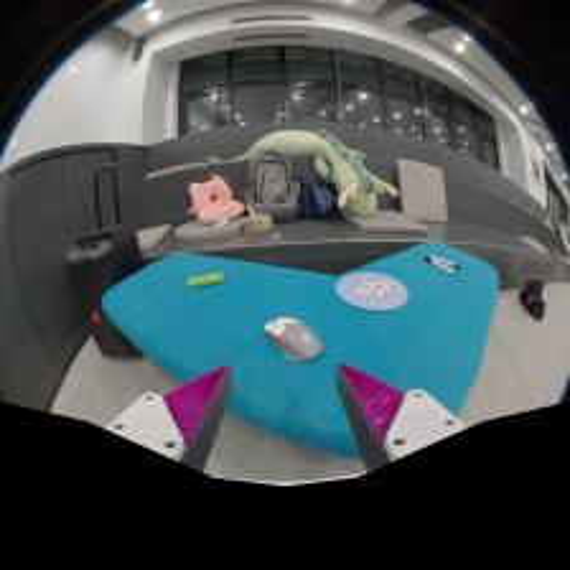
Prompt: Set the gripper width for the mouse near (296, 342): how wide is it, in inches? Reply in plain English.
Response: Just about 2.6 inches.

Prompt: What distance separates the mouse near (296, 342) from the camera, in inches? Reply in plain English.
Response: The camera is 15.0 inches from the mouse near (296, 342).

